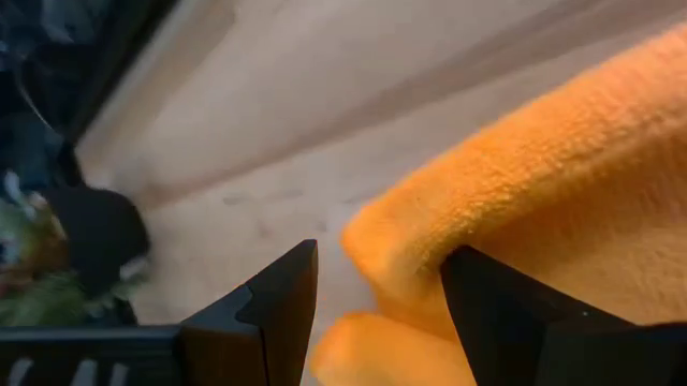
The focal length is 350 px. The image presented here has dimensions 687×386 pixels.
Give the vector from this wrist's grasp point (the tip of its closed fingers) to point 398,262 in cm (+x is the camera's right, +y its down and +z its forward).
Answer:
(0.6, 0.4, 0.6)

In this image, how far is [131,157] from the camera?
28.7cm

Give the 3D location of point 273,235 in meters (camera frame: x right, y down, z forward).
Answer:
(-0.040, 0.021, 0.183)

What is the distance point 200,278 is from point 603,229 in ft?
0.834

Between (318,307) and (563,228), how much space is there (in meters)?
0.120

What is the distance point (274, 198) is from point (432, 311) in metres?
0.092

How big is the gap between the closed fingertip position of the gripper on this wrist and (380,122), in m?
0.045

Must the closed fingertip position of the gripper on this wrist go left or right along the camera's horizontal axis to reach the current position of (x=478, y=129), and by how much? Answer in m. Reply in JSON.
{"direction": "right", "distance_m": 0.027}

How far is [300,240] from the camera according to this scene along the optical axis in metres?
0.169

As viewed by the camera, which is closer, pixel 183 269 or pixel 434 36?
pixel 434 36

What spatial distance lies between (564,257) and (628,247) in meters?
0.014

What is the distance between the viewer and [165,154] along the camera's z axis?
9.56 inches

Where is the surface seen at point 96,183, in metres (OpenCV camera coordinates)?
(-0.277, -0.012, 0.376)

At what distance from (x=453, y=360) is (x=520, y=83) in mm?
96

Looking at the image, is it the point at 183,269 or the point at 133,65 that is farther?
the point at 183,269

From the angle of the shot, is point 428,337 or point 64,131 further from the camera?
point 64,131

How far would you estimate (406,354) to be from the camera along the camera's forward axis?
138 millimetres

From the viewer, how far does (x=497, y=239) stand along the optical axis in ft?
0.328

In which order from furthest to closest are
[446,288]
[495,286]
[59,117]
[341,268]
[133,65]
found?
[59,117]
[133,65]
[341,268]
[446,288]
[495,286]

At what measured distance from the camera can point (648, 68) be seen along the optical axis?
0.070 meters

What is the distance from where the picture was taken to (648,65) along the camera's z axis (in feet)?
0.229

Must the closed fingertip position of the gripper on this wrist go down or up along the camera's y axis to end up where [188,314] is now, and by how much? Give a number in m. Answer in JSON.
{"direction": "down", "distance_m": 0.085}

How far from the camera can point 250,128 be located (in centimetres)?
17.1

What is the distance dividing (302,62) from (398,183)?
0.205 ft

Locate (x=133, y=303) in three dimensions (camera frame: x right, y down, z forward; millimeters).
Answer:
(-257, 131, 411)

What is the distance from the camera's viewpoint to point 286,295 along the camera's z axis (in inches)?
2.76

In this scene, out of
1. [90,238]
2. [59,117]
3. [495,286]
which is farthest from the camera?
[59,117]
